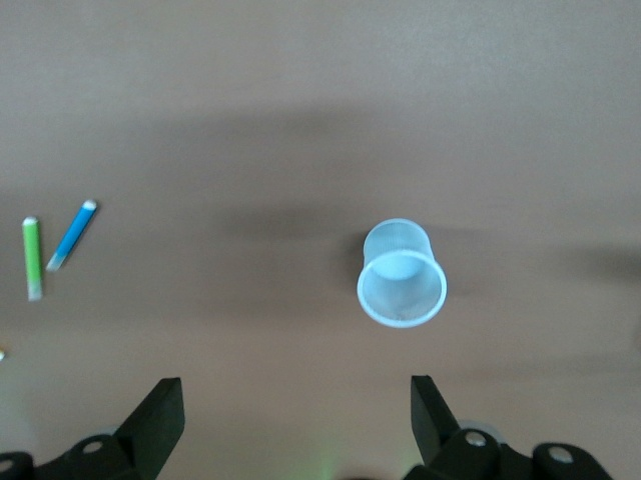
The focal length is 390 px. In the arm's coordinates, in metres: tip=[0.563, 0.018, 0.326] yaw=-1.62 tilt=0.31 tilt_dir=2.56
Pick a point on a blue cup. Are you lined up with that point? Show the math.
Blue cup: pixel (402, 289)
Going straight down, the gripper lands at: (353, 191)
Gap right in the image: about 0.064 m
Gap up in the image: about -0.113 m
Image right, in the arm's axes = (cos(yaw), sin(yaw)) = (cos(-1.62), sin(-1.62)) = (-0.049, -0.999)
Image up, in the arm's axes = (-sin(yaw), cos(yaw)) = (0.999, -0.049)
Move = gap right * image right + gap up * image up = 0.064 * (-0.049, -0.999) + (-0.113) * (0.999, -0.049) = (-0.116, -0.058) m
Goal = tip + move = (0.563, 0.018) + (-0.116, -0.058) = (0.447, -0.040) m
Distance to move = sqrt((-0.116)^2 + (-0.058)^2) = 0.130 m
Lined up (within 0.02 m)? 0.130 >= 0.02, so no
